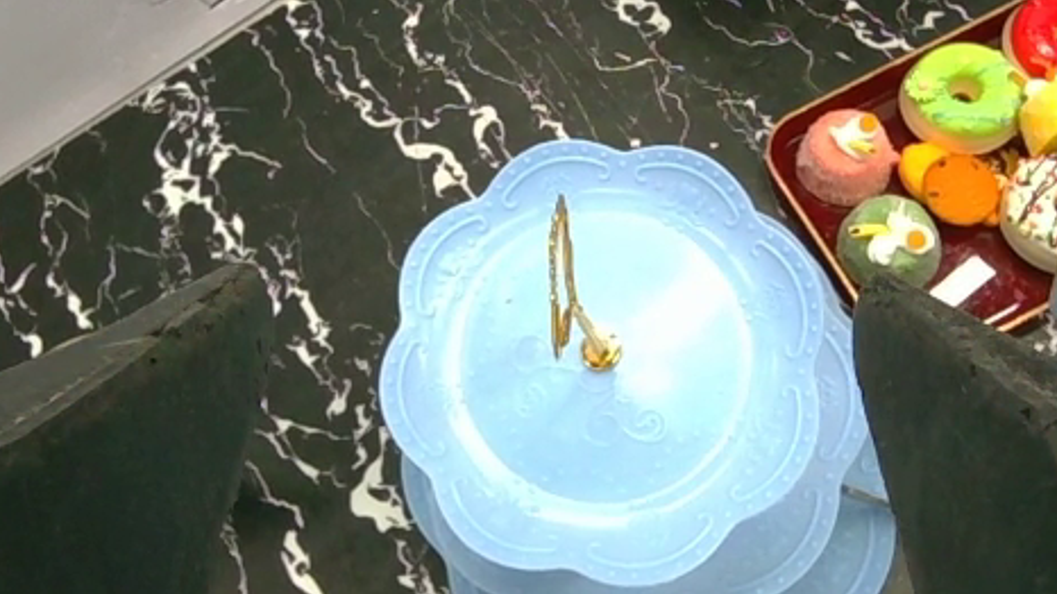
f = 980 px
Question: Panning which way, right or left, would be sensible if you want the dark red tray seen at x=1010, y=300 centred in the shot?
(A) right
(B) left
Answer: A

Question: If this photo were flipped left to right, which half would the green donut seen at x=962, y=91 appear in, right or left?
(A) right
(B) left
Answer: B

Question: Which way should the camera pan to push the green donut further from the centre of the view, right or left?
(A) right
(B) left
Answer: B

